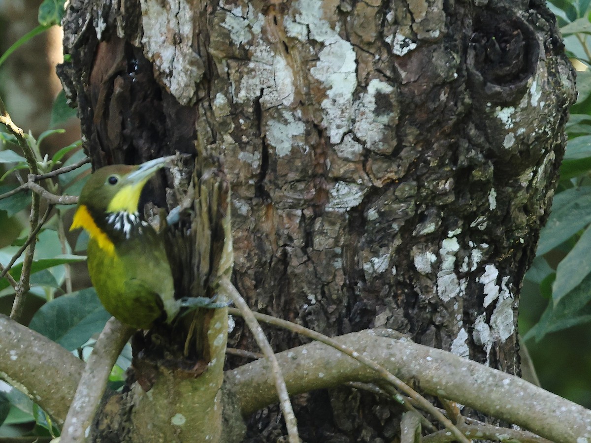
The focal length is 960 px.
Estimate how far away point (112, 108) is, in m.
0.928
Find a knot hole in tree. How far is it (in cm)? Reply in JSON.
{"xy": [501, 55], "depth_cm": 87.5}
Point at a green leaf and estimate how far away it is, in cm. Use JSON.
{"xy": [71, 318], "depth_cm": 109.0}
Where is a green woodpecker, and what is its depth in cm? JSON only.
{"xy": [126, 247], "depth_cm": 84.9}
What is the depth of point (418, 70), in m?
0.859
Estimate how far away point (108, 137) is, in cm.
94.0
